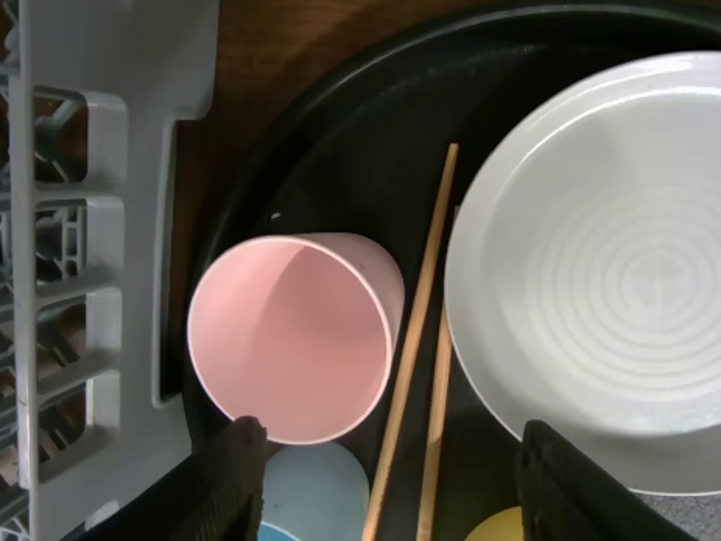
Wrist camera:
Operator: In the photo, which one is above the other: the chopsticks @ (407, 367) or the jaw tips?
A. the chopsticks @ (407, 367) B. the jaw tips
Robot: A. the chopsticks @ (407, 367)
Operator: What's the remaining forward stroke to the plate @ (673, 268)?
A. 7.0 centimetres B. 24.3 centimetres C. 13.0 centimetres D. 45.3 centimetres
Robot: C. 13.0 centimetres
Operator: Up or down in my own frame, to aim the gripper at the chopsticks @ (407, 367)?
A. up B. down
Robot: B. down
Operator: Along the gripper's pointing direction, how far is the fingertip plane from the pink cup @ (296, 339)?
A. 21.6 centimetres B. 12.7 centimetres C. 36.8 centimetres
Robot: B. 12.7 centimetres
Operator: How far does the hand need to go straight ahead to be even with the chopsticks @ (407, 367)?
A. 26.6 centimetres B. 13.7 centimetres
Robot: B. 13.7 centimetres
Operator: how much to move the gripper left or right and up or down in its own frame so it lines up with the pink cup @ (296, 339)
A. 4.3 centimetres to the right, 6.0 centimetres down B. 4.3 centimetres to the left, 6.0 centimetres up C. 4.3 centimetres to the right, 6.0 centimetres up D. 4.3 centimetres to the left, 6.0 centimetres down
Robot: D. 4.3 centimetres to the left, 6.0 centimetres down
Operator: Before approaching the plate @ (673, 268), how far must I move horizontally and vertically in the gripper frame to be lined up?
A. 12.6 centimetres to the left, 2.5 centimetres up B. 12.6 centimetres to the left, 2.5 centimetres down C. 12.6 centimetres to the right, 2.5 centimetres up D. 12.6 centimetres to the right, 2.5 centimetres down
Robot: D. 12.6 centimetres to the right, 2.5 centimetres down
